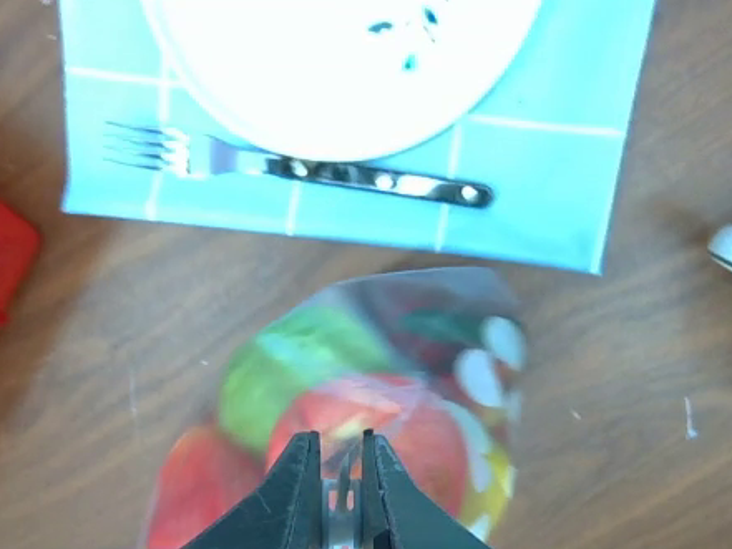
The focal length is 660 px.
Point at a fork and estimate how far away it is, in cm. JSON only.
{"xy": [178, 153], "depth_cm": 37.0}
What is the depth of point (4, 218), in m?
0.381
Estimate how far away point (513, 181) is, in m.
0.342
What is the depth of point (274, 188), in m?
0.365
